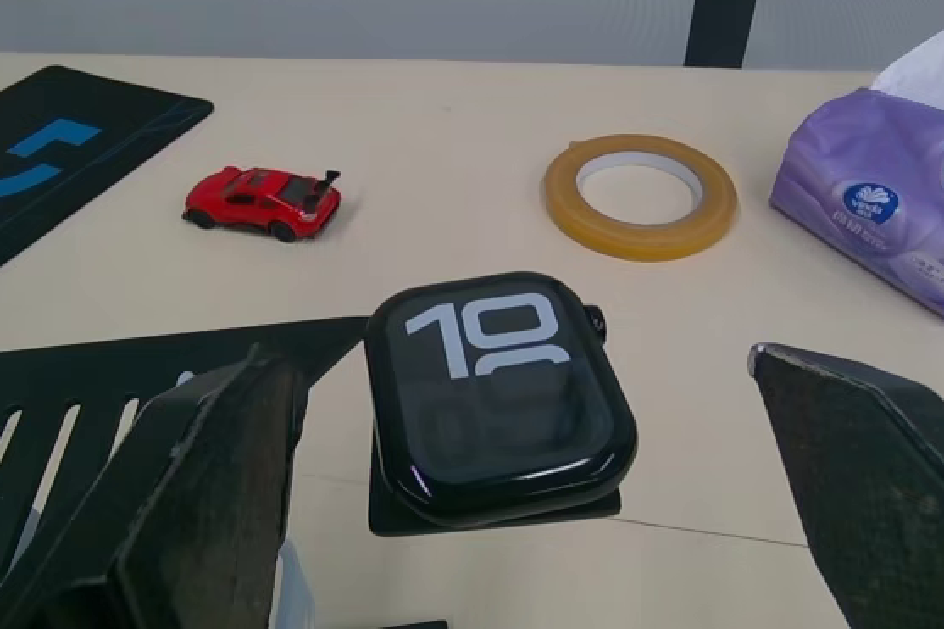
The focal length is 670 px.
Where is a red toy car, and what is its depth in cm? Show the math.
Location: (265, 199)
Edge pixels: (187, 200), (338, 208)
Size in pixels = sqrt((338 - 187)**2 + (208 - 200)**2) = 151 px
True size ~ 9.7 cm
Distance = focal length * true size / size in pixels = 670 * 9.7 / 151 = 43.0 cm
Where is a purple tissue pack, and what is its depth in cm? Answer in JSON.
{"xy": [902, 199], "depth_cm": 33.0}
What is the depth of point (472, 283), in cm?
11.4
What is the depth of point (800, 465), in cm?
9.0
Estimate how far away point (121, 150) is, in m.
0.51
